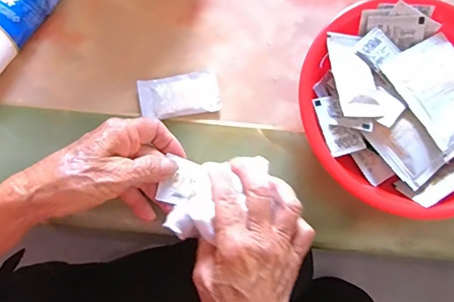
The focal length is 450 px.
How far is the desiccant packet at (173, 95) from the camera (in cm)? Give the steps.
Edges: (138, 101), (219, 89)
Physical size ≈ 7.4 cm
Size in pixels = √((219 − 138)² + (101 − 89)²) = 82 px
Depth = focal length × physical size / size in pixels = 450 × 7.4 / 82 = 40.6 cm
